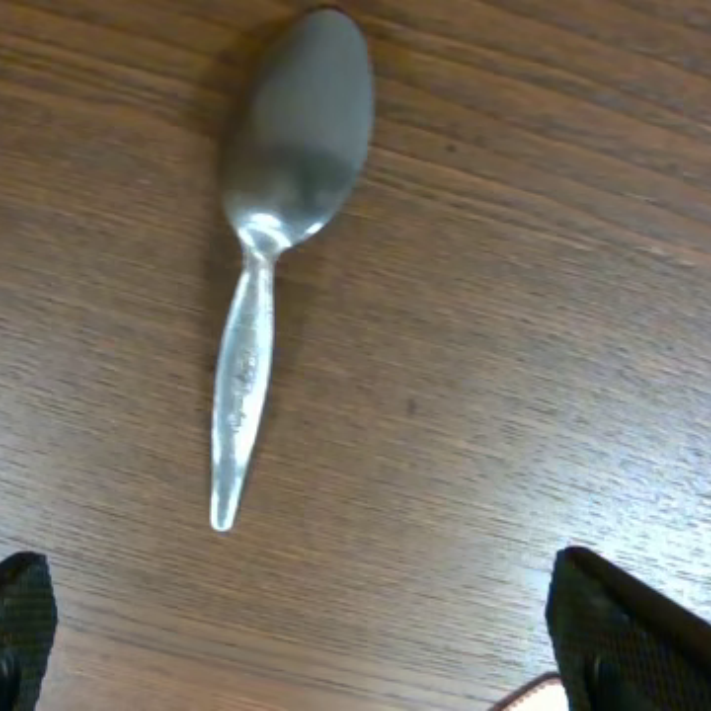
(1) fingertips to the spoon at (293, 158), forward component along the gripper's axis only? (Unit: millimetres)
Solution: 52
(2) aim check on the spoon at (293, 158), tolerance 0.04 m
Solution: no
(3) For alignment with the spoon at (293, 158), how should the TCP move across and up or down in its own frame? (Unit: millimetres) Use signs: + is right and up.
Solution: -2, 53
